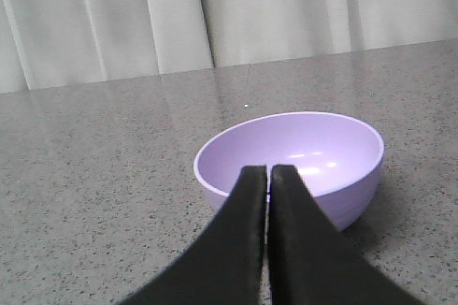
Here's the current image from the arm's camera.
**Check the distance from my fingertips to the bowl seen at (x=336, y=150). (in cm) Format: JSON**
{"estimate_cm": 25.5}

